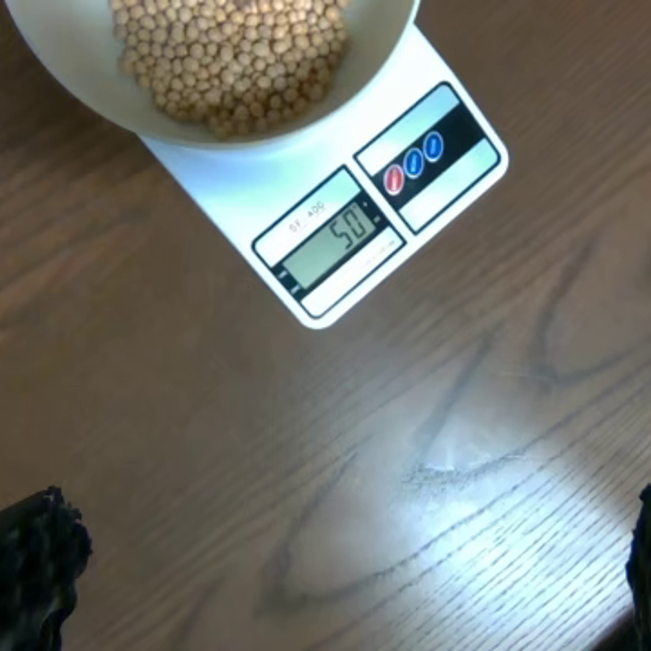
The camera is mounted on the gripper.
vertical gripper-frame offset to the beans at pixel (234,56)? Estimate: 6.4 cm up.
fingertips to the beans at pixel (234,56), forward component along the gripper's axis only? 23.9 cm more.
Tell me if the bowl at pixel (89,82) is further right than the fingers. no
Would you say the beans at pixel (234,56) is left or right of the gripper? Going by the photo, left.
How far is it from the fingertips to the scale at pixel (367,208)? Around 24.6 cm to the scale at pixel (367,208).
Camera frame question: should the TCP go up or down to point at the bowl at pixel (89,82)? Direction: up.
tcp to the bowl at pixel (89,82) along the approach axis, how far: About 19.3 cm along the axis.
